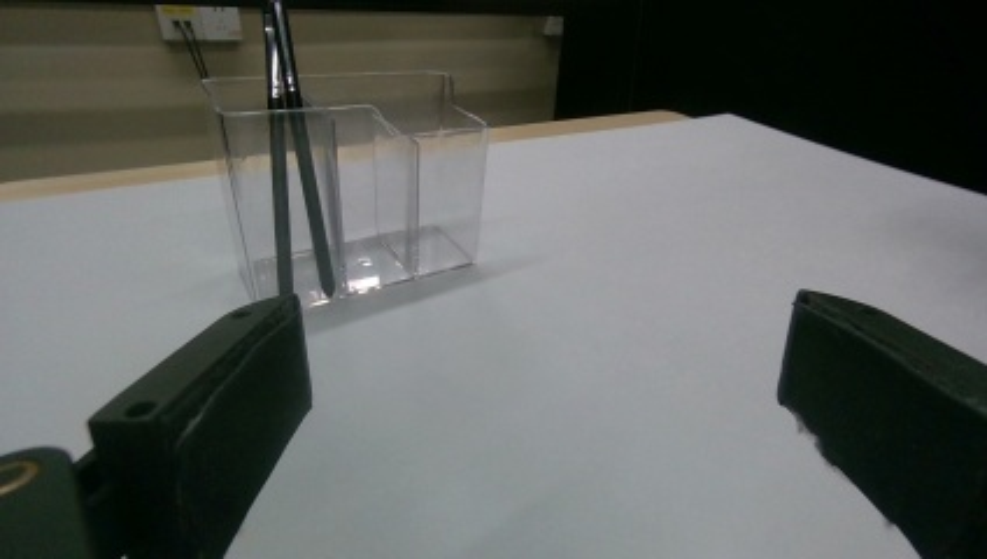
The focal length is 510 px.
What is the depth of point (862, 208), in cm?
44.6
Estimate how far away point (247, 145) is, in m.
0.203
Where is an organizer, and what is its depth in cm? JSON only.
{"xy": [396, 143], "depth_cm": 23.8}
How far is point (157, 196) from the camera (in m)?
0.348
